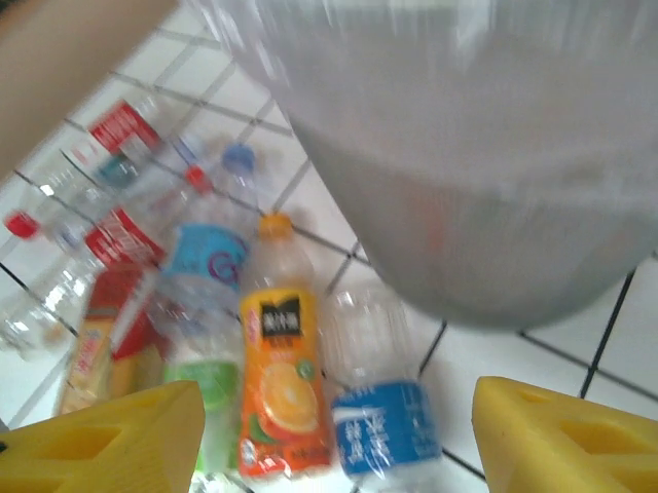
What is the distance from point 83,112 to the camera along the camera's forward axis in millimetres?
591

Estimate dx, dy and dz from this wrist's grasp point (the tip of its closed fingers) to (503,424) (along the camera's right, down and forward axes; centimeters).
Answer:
(3.2, -0.1, -1.5)

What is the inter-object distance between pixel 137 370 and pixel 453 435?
0.250 m

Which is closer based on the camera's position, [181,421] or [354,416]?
[181,421]

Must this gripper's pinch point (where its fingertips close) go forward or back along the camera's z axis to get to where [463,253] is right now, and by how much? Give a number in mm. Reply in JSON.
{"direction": "forward", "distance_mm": 82}

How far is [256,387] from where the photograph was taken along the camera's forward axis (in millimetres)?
271

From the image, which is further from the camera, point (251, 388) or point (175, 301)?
point (175, 301)

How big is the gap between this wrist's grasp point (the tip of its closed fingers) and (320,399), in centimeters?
19.8

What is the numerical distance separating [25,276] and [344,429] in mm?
429

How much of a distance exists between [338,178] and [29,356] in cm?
41.4

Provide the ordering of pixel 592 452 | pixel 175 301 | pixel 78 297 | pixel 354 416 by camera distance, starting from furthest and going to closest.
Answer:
pixel 78 297, pixel 175 301, pixel 354 416, pixel 592 452

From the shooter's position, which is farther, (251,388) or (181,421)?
(251,388)

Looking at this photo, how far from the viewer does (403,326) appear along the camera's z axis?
32.5 cm

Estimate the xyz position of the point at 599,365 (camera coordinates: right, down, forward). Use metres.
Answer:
(0.186, 0.079, 0.276)

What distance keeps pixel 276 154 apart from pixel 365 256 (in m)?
0.168

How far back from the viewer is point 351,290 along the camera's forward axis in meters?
0.351

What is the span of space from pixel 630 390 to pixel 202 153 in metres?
0.430

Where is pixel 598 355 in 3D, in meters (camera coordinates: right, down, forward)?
(0.187, 0.073, 0.279)

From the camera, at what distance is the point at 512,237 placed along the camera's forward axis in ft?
0.492

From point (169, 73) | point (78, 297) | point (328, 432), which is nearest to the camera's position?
point (328, 432)

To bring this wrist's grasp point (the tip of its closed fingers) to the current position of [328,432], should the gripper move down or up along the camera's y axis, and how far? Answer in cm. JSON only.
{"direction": "down", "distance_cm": 8.8}

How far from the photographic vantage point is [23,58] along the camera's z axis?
58.4 cm

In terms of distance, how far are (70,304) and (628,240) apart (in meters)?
0.477

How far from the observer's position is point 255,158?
453 mm

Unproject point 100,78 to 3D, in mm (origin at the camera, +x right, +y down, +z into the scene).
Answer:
(-354, -267, 623)

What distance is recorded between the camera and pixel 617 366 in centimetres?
27.3

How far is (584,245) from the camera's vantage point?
154 mm
